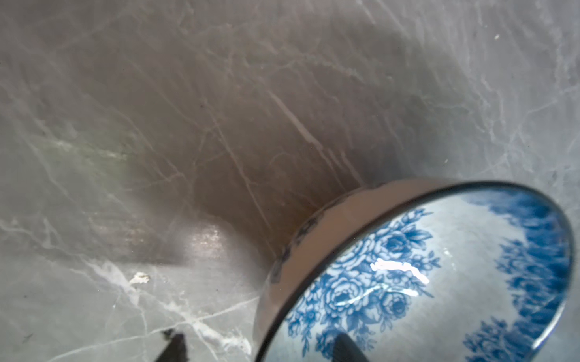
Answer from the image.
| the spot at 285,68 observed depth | 10.2 centimetres |
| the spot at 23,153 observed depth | 8.0 centimetres |
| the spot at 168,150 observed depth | 9.6 centimetres |
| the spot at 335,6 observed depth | 10.1 centimetres |
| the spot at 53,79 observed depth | 7.8 centimetres |
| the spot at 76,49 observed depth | 7.8 centimetres |
